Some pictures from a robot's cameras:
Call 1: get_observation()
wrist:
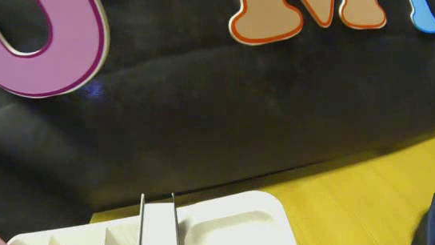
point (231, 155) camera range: 42.8 cm
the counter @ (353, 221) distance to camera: 39.0 cm
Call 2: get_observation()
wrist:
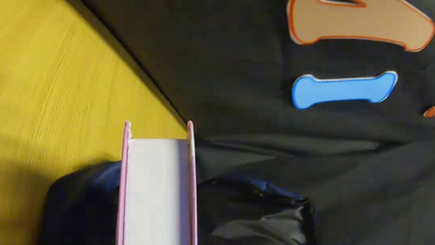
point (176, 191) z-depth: 9.8 cm
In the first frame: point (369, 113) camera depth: 44.9 cm
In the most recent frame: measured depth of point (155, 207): 9.2 cm
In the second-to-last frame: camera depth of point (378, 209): 40.0 cm
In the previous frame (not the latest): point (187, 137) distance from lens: 39.1 cm
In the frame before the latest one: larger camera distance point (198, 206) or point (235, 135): Point (235, 135)
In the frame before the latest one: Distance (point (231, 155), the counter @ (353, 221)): 26.8 cm
